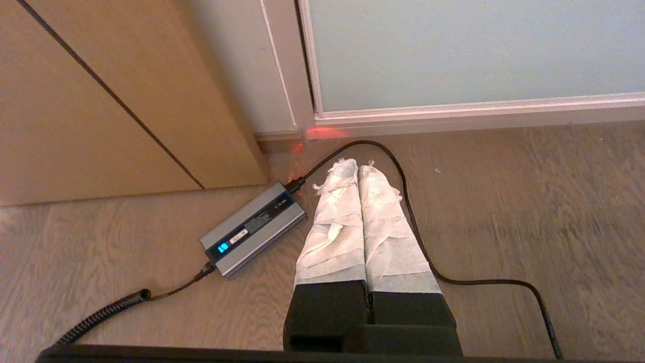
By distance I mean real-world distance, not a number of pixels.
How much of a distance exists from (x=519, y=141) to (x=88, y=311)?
107.9cm

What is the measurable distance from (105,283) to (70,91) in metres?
0.460

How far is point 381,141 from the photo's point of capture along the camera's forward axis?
2.746 feet

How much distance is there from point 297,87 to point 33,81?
1.383ft

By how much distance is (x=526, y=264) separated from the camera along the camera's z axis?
0.685 meters

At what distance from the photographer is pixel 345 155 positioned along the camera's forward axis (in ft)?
2.661

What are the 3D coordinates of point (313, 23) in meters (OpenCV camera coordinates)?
(-0.016, -0.282, 0.569)

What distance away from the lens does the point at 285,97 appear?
700mm

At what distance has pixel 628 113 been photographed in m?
0.793

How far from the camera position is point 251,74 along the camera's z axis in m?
0.628

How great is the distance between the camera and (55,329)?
0.703 m

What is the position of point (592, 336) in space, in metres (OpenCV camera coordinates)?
(0.513, 0.288, 0.620)

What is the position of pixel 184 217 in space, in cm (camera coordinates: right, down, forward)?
(-33.5, 7.7, 79.1)

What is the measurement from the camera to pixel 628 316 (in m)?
0.632

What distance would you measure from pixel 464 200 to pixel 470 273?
0.166 metres

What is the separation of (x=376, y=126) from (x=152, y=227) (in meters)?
0.599

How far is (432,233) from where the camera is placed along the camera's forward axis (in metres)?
0.726

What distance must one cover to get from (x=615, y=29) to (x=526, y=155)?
293 mm
